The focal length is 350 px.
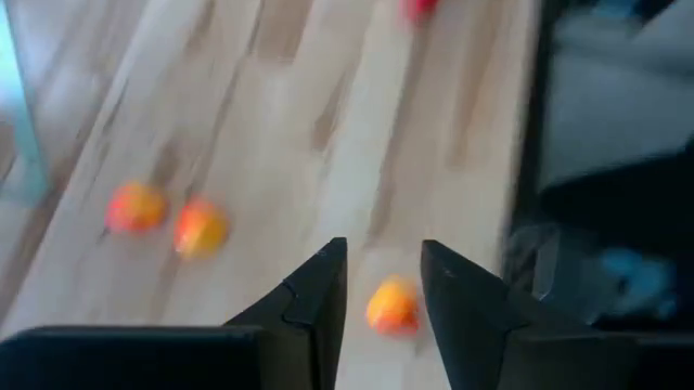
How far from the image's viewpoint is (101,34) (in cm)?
27.9

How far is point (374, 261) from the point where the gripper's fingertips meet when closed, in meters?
0.139

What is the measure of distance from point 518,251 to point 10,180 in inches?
14.10

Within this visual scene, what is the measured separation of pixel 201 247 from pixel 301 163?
0.091m

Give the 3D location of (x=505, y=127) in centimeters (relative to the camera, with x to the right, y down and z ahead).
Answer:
(12.1, -5.5, 27.0)

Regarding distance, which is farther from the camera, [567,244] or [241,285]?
[241,285]

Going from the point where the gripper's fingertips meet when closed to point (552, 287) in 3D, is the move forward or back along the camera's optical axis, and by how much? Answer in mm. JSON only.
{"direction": "forward", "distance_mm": 80}

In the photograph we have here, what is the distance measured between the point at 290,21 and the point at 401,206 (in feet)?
0.581

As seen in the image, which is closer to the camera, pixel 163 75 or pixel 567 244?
pixel 567 244

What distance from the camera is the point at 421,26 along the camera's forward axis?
28.8cm

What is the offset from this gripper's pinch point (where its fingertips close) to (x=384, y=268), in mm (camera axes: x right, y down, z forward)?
(14, 30, 135)

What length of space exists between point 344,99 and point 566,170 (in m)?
0.180

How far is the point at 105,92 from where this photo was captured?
0.269 m

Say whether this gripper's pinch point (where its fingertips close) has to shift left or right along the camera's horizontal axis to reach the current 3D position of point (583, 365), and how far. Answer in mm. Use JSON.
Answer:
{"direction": "right", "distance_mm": 18}

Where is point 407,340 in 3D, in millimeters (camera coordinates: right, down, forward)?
(39, 96, 235)

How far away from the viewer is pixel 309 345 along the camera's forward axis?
5.7cm

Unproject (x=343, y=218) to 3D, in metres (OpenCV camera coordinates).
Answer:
(-0.004, 0.015, 0.252)

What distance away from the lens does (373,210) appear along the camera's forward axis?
0.254 m

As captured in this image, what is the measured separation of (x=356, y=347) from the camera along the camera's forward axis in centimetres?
23.3

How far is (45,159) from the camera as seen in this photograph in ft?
0.839

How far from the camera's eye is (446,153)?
264mm

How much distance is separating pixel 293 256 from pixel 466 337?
185 mm

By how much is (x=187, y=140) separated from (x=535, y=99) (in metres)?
0.271

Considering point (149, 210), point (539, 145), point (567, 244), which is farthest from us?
point (539, 145)

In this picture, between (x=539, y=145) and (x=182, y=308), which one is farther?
(x=539, y=145)

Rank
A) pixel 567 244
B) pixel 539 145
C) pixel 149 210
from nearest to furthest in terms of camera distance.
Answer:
pixel 567 244 → pixel 149 210 → pixel 539 145

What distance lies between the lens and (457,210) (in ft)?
0.836
